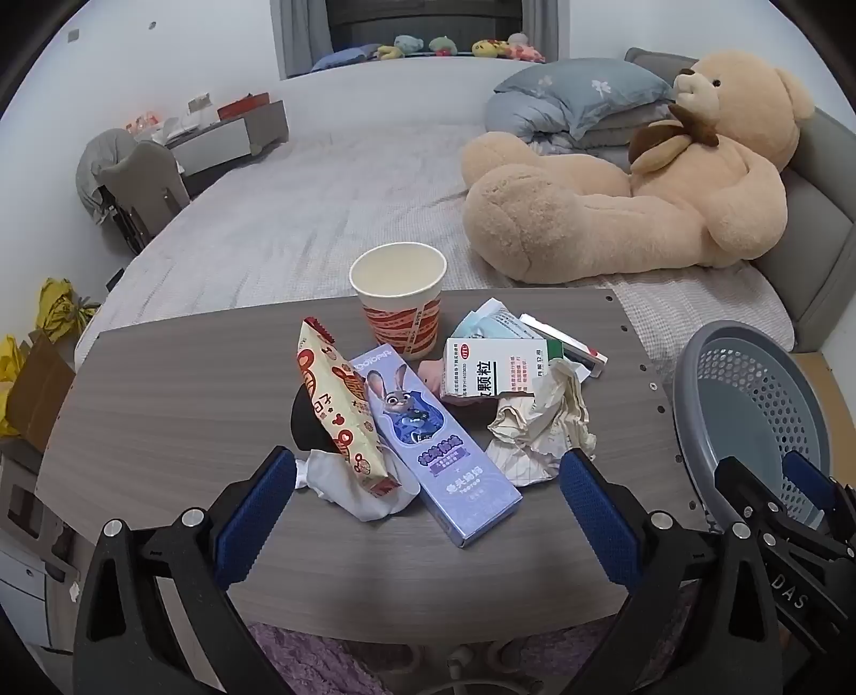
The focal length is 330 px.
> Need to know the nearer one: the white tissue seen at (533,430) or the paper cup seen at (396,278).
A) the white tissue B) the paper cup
A
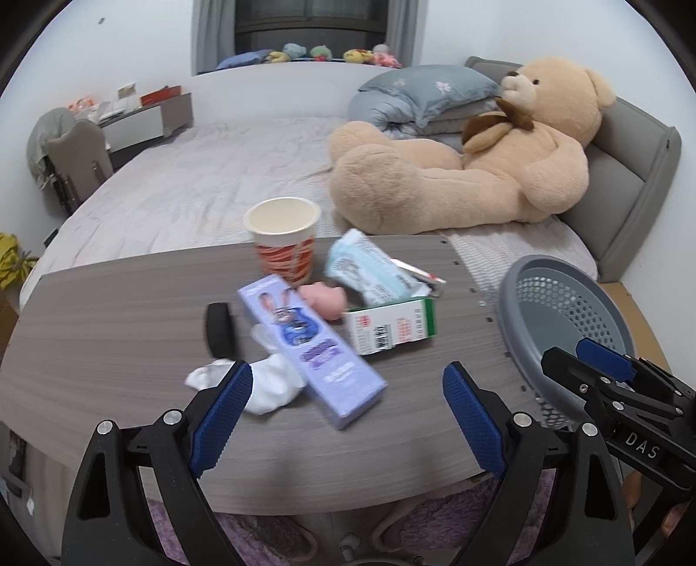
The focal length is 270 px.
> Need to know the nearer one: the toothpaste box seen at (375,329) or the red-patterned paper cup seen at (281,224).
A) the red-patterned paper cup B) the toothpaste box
B
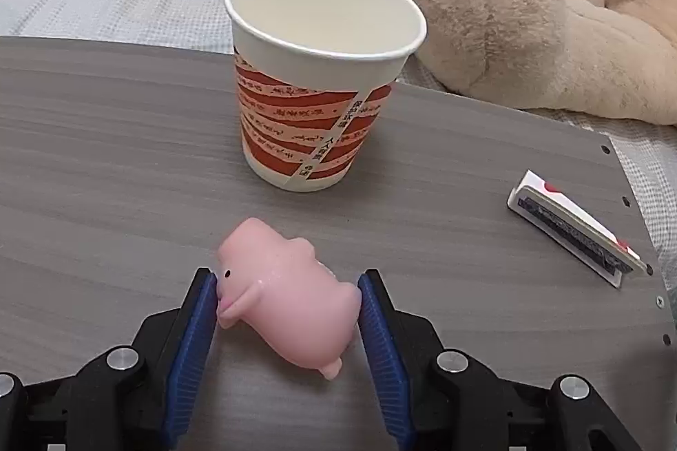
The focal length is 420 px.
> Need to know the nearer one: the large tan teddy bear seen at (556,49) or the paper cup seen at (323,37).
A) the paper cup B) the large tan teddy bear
A
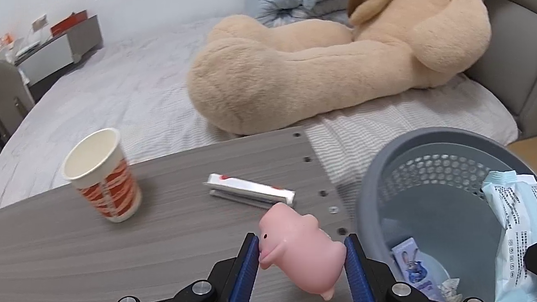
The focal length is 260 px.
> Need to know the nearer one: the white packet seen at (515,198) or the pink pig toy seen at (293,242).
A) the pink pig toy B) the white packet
A
